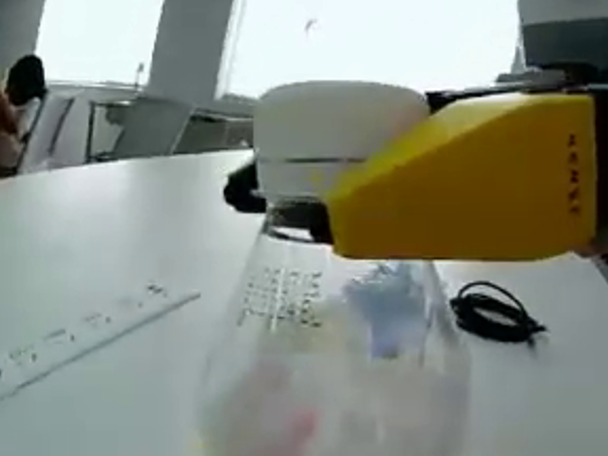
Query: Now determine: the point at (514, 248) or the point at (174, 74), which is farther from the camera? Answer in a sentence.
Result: The point at (174, 74), it's more distant.
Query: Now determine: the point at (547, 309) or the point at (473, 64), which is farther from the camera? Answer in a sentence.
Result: The point at (473, 64), it's more distant.
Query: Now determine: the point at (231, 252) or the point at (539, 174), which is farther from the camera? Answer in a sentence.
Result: The point at (231, 252), it's more distant.
